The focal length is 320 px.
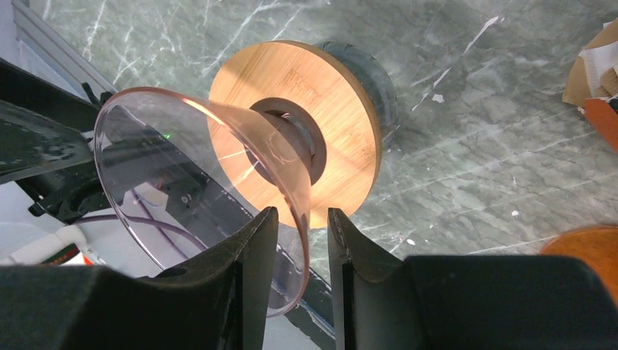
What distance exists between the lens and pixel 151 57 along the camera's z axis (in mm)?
374

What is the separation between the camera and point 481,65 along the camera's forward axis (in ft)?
0.721

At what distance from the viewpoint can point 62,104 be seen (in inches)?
6.68

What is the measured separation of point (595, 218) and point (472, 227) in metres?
0.082

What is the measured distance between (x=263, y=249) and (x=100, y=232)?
0.730 m

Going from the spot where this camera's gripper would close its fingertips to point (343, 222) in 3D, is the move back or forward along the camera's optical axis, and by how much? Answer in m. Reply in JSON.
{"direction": "back", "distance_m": 0.032}

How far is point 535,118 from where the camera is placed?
0.218m

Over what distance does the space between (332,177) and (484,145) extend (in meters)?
0.134

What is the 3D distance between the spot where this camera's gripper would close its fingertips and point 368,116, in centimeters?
6.0

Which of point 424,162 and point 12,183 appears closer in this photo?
point 424,162

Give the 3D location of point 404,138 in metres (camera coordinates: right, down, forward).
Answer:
(0.077, -0.029, 0.269)

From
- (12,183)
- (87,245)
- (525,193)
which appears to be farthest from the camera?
(87,245)

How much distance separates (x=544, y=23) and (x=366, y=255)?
8.04 inches

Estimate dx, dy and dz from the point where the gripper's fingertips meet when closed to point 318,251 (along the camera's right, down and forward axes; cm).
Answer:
(1.1, 7.4, 23.1)

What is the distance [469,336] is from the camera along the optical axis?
0.029 meters

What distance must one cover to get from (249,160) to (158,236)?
0.068m

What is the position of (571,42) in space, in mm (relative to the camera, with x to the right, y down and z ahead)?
(158, -80, 192)

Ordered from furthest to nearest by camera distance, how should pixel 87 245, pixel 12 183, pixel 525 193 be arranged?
1. pixel 87 245
2. pixel 12 183
3. pixel 525 193

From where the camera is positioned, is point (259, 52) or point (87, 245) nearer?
point (259, 52)

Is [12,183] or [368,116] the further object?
[12,183]

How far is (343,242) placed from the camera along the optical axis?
0.096 metres

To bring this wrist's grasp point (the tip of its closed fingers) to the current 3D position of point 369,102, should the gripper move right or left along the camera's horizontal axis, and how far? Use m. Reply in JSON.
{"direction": "right", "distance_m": 0.034}

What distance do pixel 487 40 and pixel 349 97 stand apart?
0.402 ft

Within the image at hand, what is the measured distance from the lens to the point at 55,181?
1.066ft

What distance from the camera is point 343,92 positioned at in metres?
0.162

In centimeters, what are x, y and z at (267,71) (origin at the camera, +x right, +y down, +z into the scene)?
(-2.7, -5.7, 17.7)

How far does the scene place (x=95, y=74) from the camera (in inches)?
17.29
